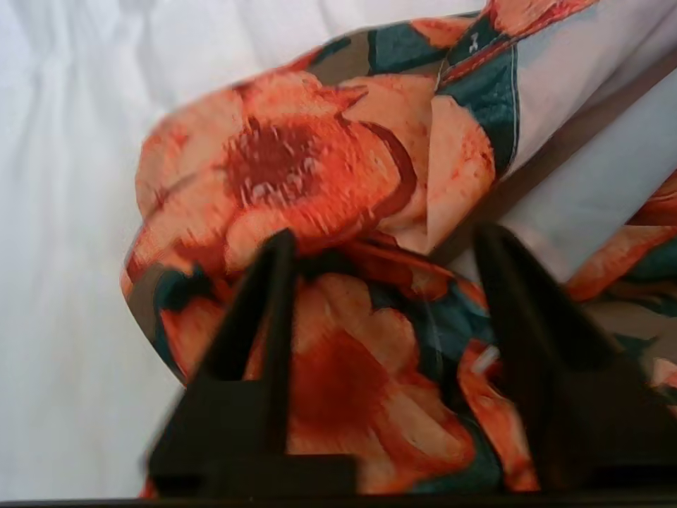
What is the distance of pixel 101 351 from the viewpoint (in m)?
0.23

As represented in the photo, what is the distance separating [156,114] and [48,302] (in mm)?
118

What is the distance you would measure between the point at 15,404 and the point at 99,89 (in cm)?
17.8

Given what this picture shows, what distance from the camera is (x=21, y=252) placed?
248mm

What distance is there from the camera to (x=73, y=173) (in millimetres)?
259

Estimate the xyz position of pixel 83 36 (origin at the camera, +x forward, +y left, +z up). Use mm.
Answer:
(281, 154, 132)

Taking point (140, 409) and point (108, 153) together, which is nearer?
point (140, 409)

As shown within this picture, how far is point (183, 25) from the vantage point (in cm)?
27.6

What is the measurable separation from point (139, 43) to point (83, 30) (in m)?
0.04

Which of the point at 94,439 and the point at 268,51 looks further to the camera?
the point at 268,51

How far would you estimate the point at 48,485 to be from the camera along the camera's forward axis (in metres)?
0.21

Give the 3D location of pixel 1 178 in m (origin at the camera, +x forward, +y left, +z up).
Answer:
(0.260, 0.190, 0.042)

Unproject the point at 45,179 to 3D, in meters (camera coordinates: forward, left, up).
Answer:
(0.259, 0.164, 0.042)

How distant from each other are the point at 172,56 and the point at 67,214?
0.358ft

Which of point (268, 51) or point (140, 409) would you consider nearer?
point (140, 409)

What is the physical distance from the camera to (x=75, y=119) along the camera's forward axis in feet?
0.88

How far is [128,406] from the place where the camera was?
220 mm

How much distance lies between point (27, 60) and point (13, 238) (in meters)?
0.11

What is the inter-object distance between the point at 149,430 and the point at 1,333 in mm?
96

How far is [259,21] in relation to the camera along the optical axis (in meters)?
0.27

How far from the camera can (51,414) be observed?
0.22 meters
